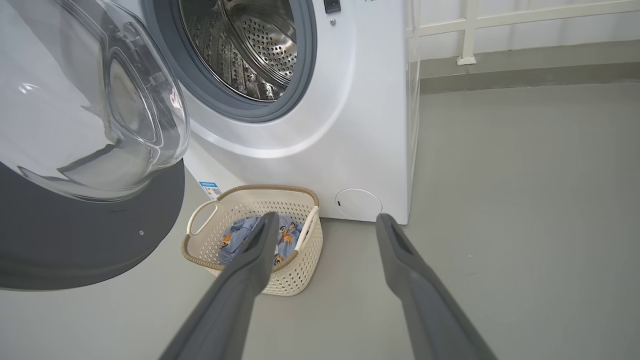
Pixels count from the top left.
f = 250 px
Point to the small cream-white perforated plastic basket.
x=295, y=270
What is the depth value of point x=461, y=108? A rough figure will do.
~0.91 m
